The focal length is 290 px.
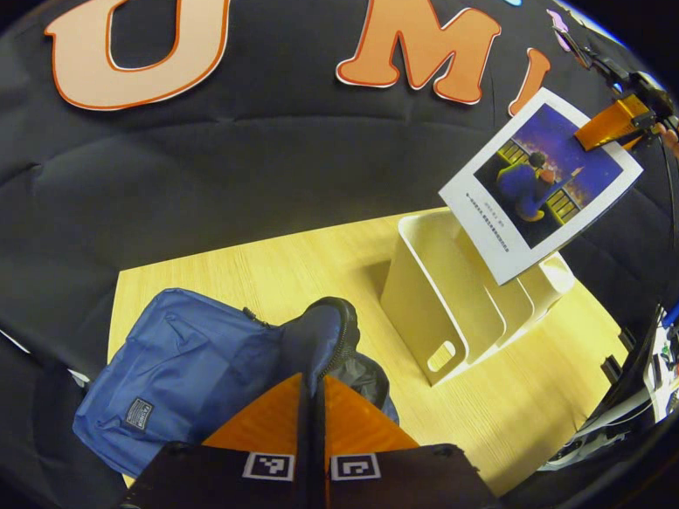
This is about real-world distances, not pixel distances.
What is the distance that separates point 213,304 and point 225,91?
0.36m

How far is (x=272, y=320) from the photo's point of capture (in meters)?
0.48

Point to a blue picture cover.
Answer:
[542, 181]

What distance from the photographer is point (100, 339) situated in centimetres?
48.4

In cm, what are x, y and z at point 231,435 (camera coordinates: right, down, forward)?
(-3.6, 7.4, 7.4)

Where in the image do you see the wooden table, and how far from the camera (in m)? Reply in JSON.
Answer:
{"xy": [271, 268], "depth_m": 0.571}

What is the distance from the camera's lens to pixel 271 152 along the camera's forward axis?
0.45m

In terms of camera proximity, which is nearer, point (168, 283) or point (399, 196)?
point (168, 283)

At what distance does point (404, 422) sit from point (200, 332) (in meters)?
0.33

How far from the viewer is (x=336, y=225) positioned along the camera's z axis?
0.69 m

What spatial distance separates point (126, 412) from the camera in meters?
0.20

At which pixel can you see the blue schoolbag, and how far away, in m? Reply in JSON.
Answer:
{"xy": [183, 373], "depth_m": 0.276}

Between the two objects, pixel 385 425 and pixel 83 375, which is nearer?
pixel 385 425

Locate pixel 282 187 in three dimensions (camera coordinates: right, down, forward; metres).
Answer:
(-0.109, -0.151, 0.527)

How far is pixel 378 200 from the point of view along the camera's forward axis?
2.216ft

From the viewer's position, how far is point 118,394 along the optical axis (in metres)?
0.22

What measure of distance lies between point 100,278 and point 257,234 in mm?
400

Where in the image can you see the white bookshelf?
[446, 294]

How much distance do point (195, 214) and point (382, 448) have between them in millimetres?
539

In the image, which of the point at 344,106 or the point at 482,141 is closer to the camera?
the point at 344,106

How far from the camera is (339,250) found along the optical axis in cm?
63.1
